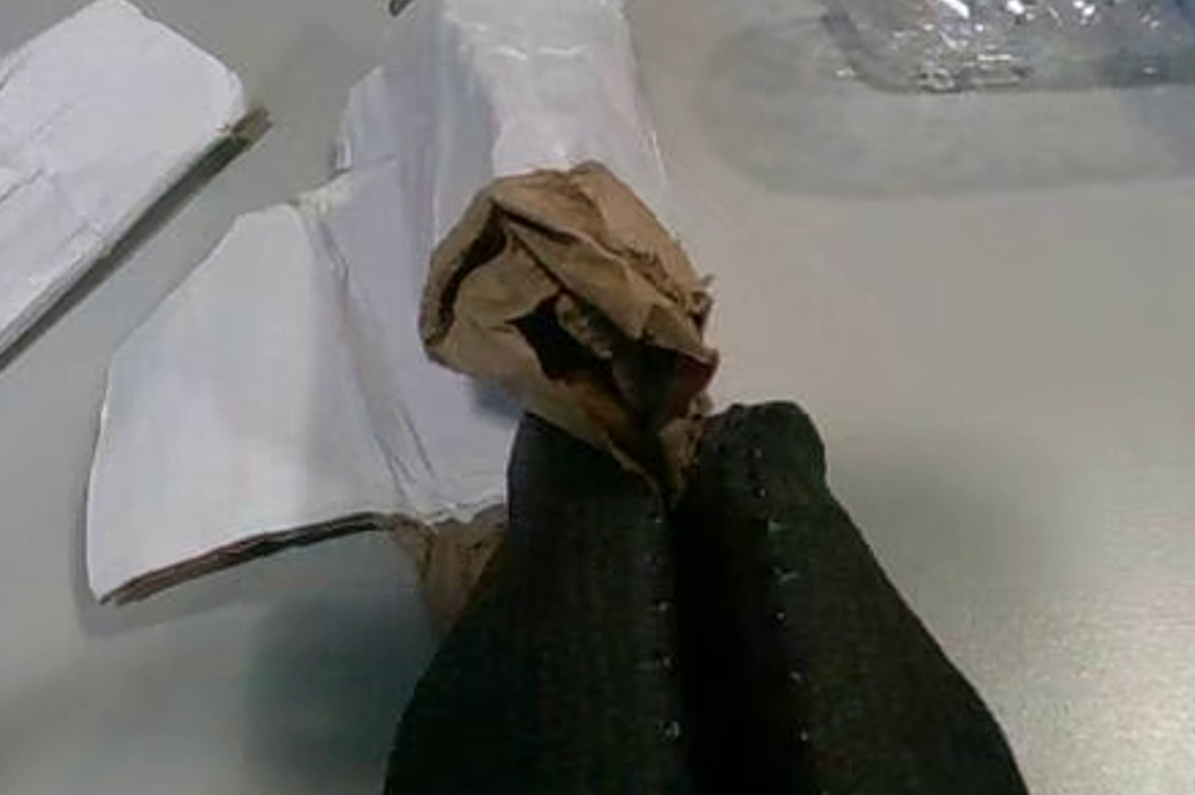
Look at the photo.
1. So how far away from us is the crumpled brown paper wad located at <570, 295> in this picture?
About 0.081 meters.
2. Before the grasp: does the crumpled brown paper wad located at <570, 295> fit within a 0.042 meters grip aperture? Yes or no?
yes
